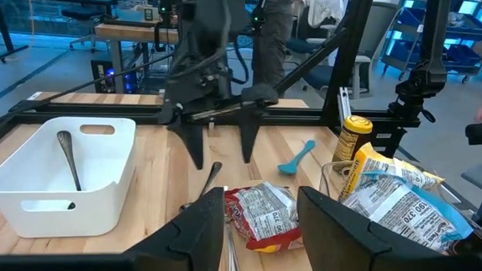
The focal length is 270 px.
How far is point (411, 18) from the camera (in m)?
3.505
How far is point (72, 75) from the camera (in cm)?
321.2
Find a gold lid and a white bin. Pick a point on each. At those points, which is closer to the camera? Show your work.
Gold lid: at (358, 124), depth ~ 48.7 cm
White bin: at (35, 174), depth ~ 39.3 cm
Compare the depths: 39.3 < 48.7
Closer: white bin
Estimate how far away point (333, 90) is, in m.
0.674
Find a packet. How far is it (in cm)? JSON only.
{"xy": [407, 210], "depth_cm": 27.7}
